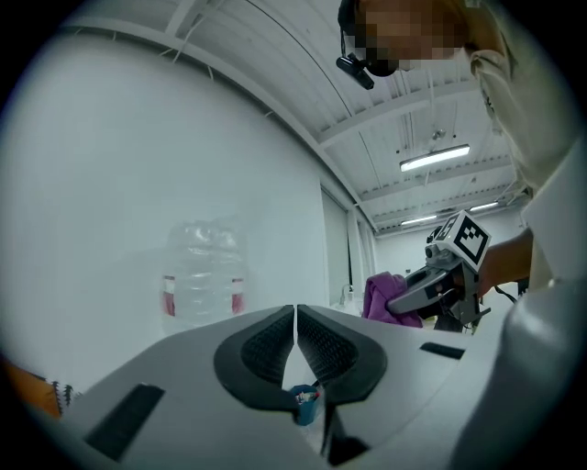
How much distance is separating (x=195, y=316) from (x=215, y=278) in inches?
4.63

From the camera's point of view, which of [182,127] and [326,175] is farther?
[326,175]

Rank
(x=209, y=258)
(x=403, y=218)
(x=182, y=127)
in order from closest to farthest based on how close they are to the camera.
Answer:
(x=209, y=258) → (x=182, y=127) → (x=403, y=218)

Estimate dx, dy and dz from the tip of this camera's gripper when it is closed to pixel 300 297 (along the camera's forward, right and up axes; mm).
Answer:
(1013, 56, -486)

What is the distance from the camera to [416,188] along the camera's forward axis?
272.2 centimetres

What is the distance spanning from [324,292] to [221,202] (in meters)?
1.335

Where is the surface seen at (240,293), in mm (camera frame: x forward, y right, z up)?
(413, -169, -189)

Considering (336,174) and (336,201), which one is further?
(336,201)

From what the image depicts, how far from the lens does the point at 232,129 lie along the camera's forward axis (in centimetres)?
87.5

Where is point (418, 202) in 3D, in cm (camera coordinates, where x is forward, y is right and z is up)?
(341.5, 395.9, 102.9)

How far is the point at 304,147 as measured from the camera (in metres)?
1.812

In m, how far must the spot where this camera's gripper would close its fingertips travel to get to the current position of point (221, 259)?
0.363

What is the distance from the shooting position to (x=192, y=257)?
13.14 inches

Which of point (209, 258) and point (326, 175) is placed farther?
point (326, 175)

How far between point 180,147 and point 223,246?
69.9 cm

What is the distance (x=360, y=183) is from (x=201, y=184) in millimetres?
3150

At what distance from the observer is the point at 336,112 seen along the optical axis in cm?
136.0

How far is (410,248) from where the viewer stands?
4293mm

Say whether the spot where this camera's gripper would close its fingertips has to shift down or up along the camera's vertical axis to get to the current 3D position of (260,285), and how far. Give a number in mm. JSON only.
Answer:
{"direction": "down", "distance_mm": 267}

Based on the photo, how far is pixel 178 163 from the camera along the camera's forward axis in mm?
571

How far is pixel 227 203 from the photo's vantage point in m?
0.777

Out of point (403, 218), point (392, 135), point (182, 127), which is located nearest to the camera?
point (182, 127)

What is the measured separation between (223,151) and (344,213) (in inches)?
120.55

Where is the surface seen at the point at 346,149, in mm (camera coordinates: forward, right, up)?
(1964, 869, 1402)

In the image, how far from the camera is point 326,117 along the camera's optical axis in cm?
144.6

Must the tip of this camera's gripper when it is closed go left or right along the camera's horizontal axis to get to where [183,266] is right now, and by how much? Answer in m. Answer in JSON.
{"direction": "left", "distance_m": 0.303}

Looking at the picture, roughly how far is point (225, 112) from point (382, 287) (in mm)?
1429
